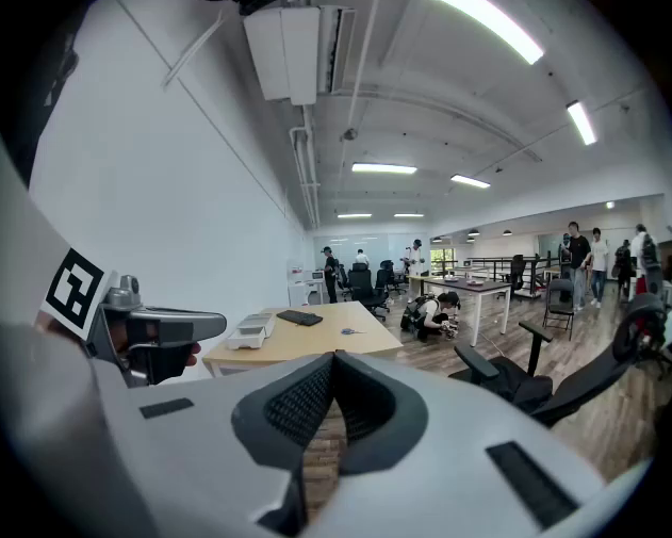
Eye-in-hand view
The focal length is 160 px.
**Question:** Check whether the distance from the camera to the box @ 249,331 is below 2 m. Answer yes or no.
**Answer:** yes

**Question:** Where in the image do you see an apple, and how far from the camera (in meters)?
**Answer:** I can't find the apple in this picture.

